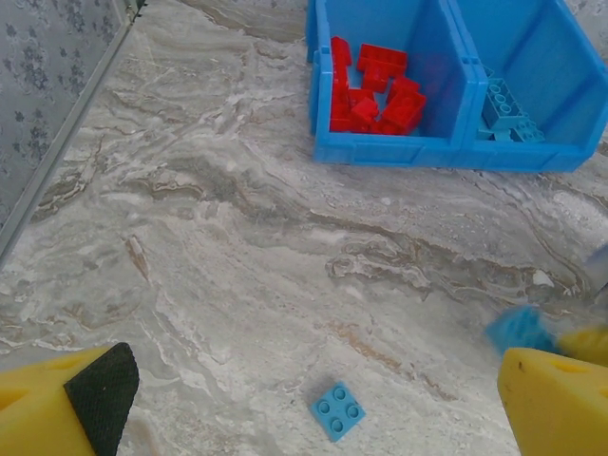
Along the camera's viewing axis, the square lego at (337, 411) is 0.288 m out.
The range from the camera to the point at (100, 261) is 0.351 m.
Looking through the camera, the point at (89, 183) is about 0.391 m away.
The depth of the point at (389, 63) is 0.497 m.
